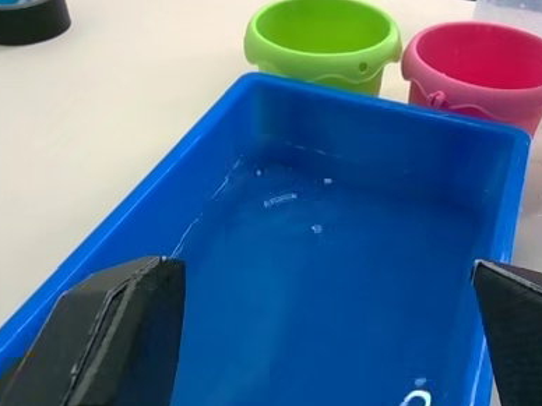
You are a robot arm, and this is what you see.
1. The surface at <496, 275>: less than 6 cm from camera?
no
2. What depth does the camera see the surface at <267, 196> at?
It's about 38.4 cm away.
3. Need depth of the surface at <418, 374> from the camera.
26.5 cm or so.
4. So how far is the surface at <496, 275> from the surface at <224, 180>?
roughly 30.6 cm
